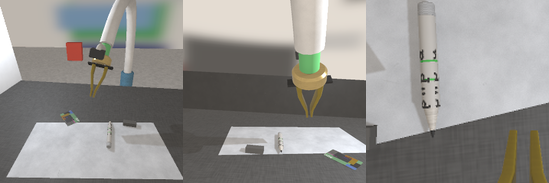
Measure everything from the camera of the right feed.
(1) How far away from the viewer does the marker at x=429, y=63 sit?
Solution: About 25.4 cm from the camera.
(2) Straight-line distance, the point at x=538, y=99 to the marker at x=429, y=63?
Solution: ~11.4 cm
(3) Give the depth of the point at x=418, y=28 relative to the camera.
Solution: I'd estimate 27.1 cm.
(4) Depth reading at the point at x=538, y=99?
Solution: It's roughly 25.9 cm from the lens.
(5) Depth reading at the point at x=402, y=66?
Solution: 27.3 cm from the camera.
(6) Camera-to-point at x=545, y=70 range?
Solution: 25.8 cm or so.
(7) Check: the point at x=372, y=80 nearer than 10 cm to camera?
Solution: No.
